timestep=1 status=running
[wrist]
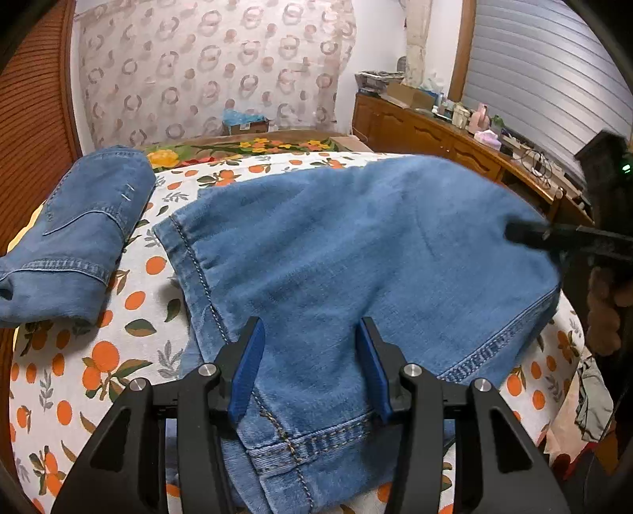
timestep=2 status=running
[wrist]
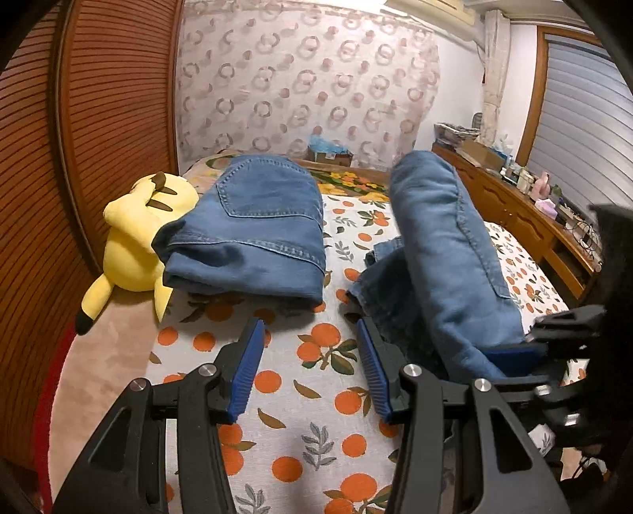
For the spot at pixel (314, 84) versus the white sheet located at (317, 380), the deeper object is the spot at pixel (314, 84).
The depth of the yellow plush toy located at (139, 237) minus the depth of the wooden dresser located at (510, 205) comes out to -76.0 centimeters.
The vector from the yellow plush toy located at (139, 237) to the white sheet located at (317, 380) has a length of 46.1 centimeters.
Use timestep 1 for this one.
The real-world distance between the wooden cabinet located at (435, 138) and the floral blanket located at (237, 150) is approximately 122.1 centimeters.
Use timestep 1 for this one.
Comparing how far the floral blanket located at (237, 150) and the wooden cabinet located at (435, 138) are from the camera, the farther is the wooden cabinet.
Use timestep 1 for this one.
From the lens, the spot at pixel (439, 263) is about 13.8 centimeters away.
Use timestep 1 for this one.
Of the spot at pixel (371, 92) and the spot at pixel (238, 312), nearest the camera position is the spot at pixel (238, 312).
